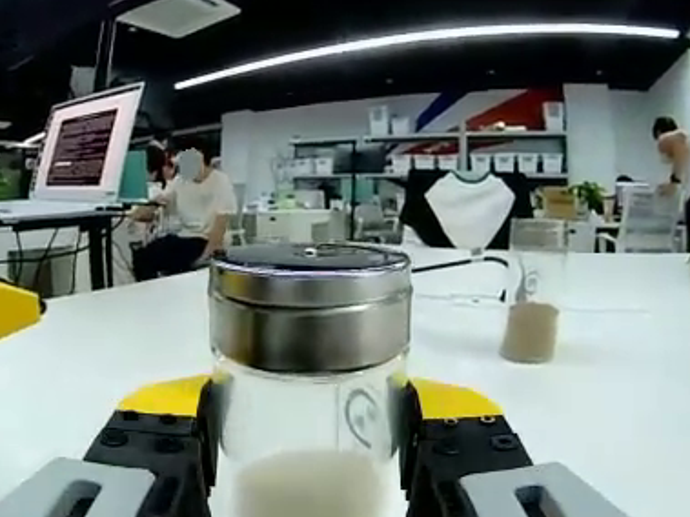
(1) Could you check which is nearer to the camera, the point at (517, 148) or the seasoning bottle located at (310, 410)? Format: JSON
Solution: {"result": "seasoning bottle located at (310, 410)"}
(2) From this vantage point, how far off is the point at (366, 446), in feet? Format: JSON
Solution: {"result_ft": 0.3}
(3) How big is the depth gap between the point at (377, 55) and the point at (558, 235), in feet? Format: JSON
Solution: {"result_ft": 13.2}
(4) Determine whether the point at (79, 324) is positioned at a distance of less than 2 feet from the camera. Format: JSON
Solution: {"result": true}
